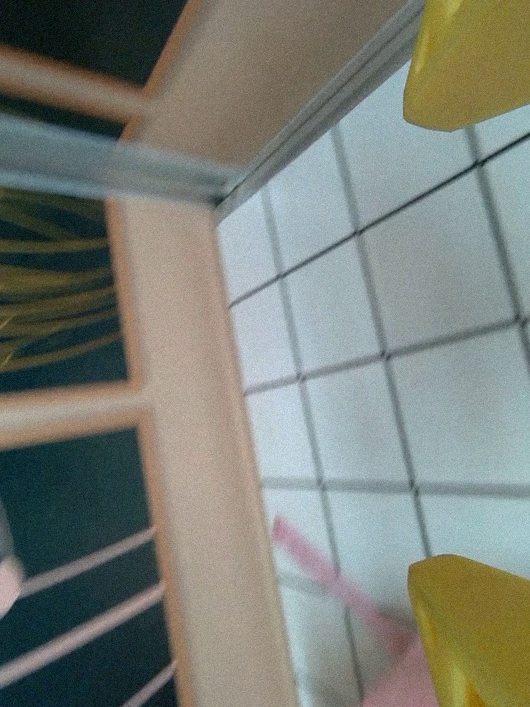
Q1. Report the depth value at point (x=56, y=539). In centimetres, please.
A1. 38.1 centimeters.

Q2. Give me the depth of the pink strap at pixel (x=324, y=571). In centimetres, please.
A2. 40.2 centimeters.

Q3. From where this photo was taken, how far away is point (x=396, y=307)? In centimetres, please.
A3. 32.0 centimeters.

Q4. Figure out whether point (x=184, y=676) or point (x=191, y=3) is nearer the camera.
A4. Point (x=191, y=3).

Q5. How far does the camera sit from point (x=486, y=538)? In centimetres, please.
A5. 27.8 centimeters.

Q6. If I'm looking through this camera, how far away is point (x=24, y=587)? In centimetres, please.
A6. 36.0 centimeters.

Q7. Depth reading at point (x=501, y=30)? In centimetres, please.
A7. 6.6 centimeters.

